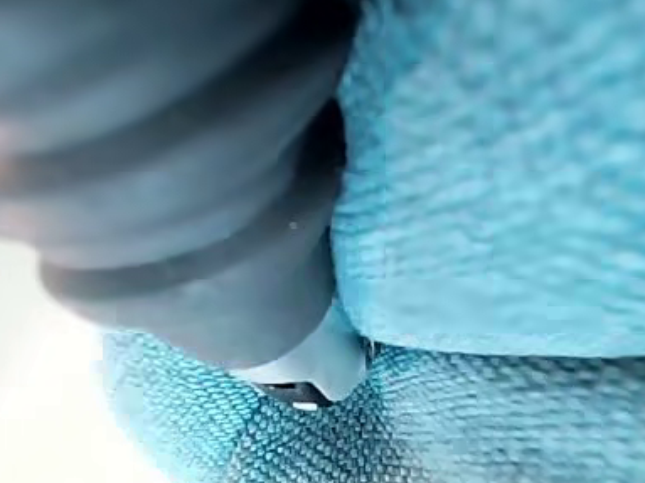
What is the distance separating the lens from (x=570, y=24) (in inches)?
2.80

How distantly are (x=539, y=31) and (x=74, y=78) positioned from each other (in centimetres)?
6.2

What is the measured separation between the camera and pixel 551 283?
0.328 feet

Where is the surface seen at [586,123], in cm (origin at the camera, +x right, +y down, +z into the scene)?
(4.1, -1.8, 7.7)

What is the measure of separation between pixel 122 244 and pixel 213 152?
0.092 ft

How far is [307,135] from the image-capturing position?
0.077 meters

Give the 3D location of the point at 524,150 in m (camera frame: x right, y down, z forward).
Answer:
(0.035, -0.016, 0.086)

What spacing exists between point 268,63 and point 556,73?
0.044 metres

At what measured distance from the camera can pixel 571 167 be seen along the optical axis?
8.3 centimetres

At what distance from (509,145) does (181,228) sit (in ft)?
0.178

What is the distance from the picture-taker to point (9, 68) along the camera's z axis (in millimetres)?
54

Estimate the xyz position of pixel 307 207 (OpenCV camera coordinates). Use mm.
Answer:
(-2, -5, 85)

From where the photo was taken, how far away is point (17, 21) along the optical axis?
0.167ft

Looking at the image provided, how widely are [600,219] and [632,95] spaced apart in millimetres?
22

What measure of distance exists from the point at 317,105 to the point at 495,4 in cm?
3.3

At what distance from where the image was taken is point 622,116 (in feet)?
0.239

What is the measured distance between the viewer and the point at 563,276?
0.097 meters

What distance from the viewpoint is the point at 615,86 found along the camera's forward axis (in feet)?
0.234
